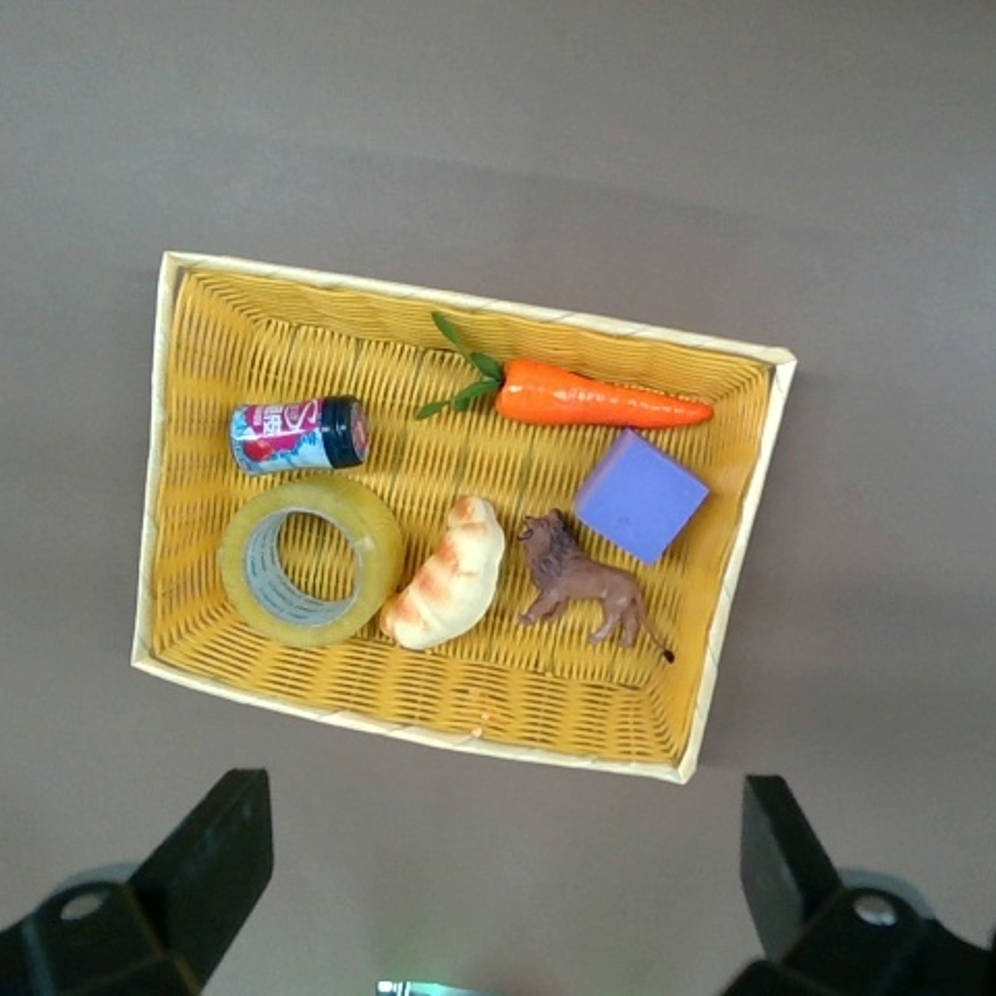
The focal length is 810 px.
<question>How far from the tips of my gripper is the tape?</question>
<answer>~0.428 m</answer>
